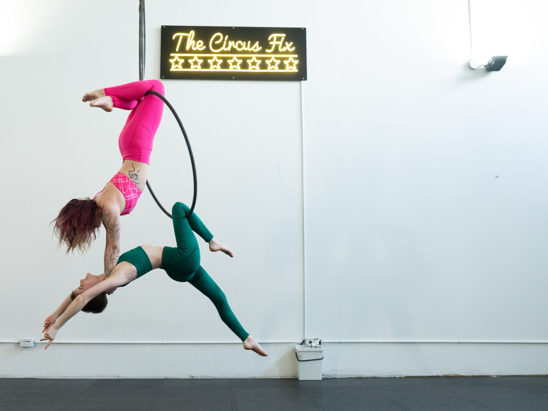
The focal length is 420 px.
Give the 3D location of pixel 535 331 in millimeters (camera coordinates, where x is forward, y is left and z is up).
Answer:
(4790, -2923, -1411)

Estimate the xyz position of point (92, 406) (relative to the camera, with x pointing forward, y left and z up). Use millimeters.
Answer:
(3446, 1517, -1678)

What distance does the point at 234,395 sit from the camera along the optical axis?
384cm

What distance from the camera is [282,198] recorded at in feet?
15.4

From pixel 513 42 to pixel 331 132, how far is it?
2.45 metres

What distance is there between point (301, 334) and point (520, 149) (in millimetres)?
3320

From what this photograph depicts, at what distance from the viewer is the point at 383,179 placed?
15.8 feet

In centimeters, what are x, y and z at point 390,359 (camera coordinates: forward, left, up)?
(463, -127, -169)

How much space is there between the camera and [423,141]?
489 cm

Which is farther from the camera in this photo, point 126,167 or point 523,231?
point 523,231

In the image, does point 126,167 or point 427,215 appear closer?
point 126,167

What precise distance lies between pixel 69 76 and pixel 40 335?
285cm

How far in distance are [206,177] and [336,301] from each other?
199 cm

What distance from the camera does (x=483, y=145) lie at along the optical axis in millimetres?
4958

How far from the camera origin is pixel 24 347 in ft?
14.1

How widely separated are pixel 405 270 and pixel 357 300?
0.64 m

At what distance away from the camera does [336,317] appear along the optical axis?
15.2 feet

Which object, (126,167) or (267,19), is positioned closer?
(126,167)

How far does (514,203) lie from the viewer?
4.93 m

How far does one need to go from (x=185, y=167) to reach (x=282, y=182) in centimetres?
110

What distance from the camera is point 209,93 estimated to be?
472 centimetres
